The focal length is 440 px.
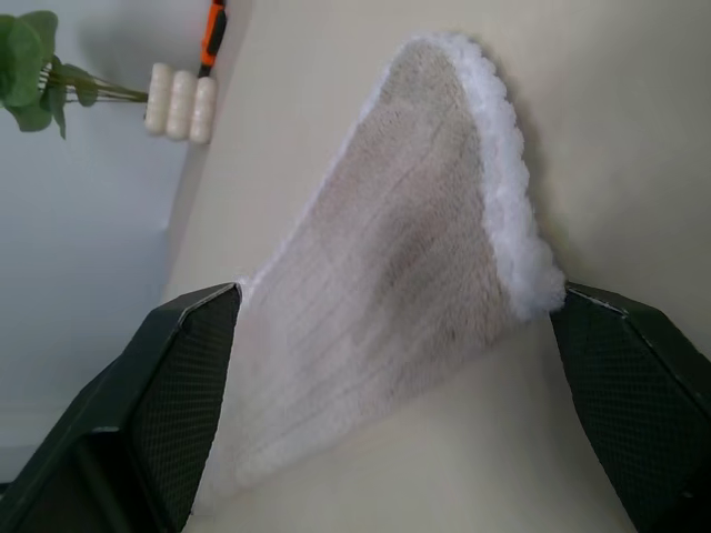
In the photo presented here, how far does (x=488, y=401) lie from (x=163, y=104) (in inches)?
22.49

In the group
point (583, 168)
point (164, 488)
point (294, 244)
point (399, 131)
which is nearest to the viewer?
point (164, 488)

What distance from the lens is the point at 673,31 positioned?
0.260 ft

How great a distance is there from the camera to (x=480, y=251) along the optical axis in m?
0.10

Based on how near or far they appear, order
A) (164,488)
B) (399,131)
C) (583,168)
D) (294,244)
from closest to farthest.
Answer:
(164,488)
(583,168)
(399,131)
(294,244)

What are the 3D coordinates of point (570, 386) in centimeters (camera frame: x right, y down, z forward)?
(4.3, 2.4, 8.5)

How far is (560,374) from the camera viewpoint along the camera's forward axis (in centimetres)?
8.9

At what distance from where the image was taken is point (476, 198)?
9.9cm

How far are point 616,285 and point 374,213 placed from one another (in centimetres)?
7.5

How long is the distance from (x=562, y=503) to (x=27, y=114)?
2.448ft

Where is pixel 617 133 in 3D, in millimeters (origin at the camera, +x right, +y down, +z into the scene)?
(52, -26, 85)

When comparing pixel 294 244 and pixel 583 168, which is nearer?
pixel 583 168

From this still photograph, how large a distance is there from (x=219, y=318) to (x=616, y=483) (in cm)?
7.6

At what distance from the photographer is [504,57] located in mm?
107

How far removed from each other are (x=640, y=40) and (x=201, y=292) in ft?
0.33

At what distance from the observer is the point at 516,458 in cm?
9.7

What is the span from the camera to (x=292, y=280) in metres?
0.20

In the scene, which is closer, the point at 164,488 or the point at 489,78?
the point at 164,488

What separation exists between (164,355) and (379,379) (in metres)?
0.09

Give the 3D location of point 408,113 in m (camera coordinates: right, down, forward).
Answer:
(0.017, -0.044, 0.126)

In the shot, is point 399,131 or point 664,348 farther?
point 399,131

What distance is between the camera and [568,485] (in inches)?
3.41

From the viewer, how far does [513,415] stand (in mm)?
97
